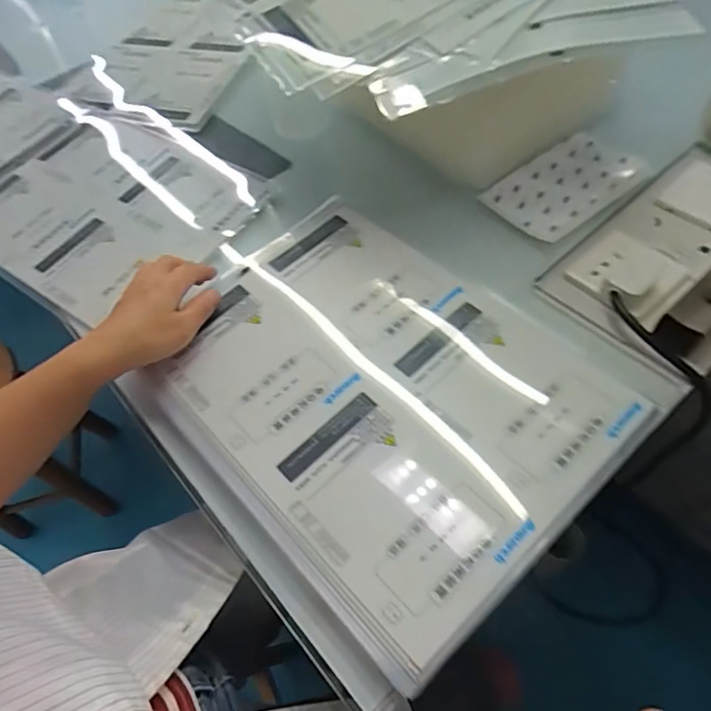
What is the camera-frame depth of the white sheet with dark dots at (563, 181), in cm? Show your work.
Edge pixels: (479, 198), (648, 167)
Actual size parallel to the image plane ≈ 19.3 cm
Size in the image = √((648 − 479)² + (198 − 167)²) = 172 px
Focal length ≈ 500 px
Distance from the camera = focal length × actual size ÷ size in the image = 500 × 19.3 ÷ 172 = 56.1 cm
